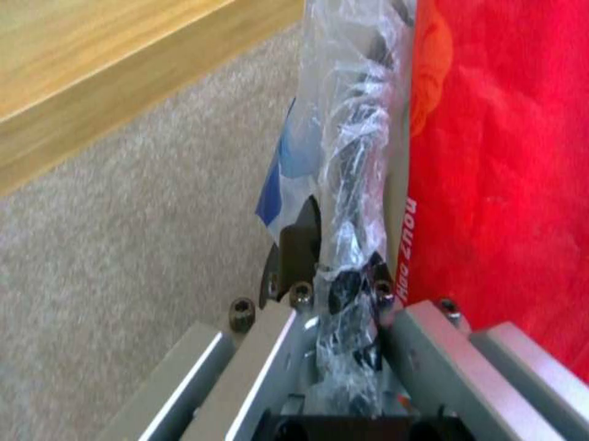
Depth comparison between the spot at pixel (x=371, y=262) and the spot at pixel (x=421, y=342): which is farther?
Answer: It would be the spot at pixel (x=371, y=262).
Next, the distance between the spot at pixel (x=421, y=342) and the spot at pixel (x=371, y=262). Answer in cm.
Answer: Around 3.3 centimeters, point to point.
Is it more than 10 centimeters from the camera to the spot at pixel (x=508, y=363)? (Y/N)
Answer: N
